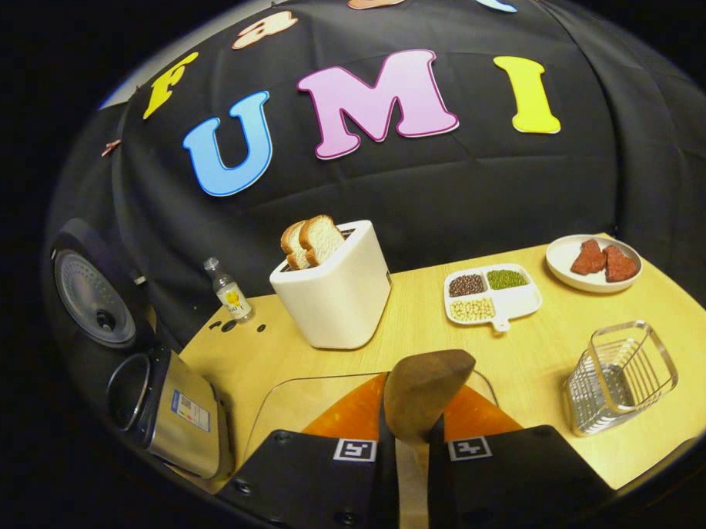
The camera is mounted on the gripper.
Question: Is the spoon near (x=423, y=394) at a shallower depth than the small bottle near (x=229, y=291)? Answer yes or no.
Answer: yes

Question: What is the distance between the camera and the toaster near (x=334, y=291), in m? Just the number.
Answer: 0.323

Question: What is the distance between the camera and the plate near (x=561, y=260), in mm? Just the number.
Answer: 347

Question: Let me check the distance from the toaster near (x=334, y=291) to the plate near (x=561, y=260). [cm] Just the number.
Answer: 42.4

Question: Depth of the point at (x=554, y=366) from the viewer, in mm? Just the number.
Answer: 192

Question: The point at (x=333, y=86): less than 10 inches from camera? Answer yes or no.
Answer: no

